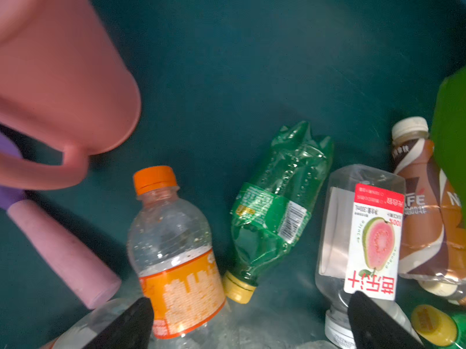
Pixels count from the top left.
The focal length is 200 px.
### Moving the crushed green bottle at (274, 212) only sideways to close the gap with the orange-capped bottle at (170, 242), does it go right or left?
Left.

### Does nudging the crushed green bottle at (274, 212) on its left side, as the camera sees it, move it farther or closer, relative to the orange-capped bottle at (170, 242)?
Farther.

